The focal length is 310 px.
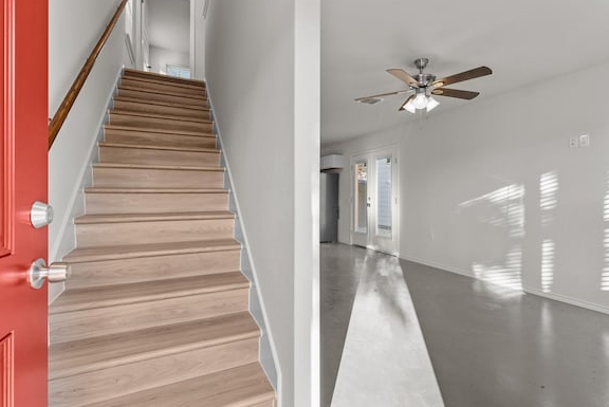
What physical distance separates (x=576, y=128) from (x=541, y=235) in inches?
48.2

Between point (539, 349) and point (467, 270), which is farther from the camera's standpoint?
point (467, 270)

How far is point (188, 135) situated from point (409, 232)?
163 inches

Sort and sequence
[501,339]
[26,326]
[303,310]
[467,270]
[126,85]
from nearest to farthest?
[26,326] < [303,310] < [501,339] < [126,85] < [467,270]

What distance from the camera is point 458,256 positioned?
4.56m

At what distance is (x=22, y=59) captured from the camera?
2.06ft

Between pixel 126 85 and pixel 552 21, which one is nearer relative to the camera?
pixel 552 21

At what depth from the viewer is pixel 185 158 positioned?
261 cm

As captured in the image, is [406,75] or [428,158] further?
[428,158]

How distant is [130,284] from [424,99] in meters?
2.86

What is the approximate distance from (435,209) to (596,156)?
7.30ft

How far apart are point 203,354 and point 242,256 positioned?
607 mm

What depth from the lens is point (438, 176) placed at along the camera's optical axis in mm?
4944

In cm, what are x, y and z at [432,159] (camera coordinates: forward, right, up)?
(505, 215, 74)

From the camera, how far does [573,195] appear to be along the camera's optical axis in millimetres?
3207

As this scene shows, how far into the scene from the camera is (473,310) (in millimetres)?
3083

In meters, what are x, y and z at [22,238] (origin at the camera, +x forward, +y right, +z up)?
(0.63, -0.55, -0.07)

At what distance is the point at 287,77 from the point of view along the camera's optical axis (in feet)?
4.20

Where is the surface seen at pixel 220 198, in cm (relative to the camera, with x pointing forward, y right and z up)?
(230, -62, 4)

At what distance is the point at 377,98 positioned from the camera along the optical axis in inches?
120

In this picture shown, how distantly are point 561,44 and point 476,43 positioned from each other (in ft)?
2.52

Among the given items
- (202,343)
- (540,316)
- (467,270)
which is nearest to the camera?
(202,343)

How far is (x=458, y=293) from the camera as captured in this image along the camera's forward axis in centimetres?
363
